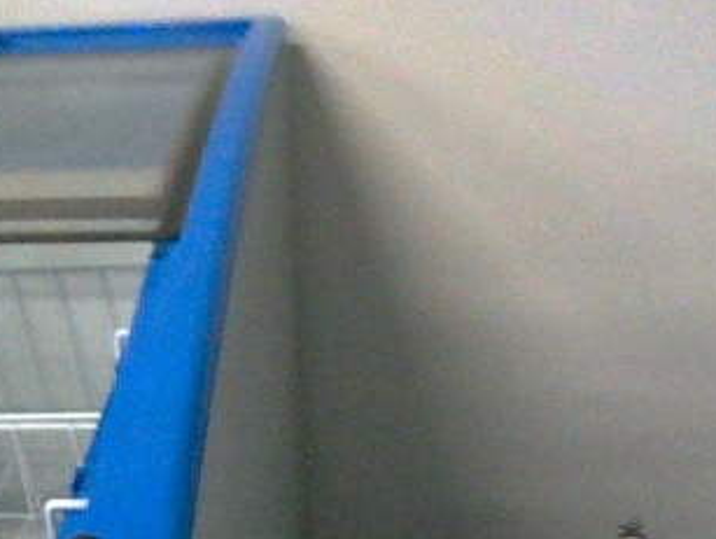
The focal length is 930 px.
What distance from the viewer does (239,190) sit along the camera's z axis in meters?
0.501

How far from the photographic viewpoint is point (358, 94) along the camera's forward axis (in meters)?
0.757

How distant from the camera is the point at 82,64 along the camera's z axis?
69.3 cm

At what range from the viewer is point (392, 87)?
0.753 meters

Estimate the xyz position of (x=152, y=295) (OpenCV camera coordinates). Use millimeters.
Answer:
(-96, 12, 430)

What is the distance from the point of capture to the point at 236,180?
50.4 centimetres

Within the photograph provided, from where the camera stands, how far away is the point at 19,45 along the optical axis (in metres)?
0.733

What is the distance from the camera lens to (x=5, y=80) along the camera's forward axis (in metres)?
0.668

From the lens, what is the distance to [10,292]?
0.792 meters

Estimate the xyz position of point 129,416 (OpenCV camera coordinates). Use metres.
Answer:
(-0.091, 0.059, 0.363)

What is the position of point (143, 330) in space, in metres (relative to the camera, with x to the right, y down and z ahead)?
(-0.096, 0.027, 0.408)

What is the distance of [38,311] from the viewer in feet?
2.614
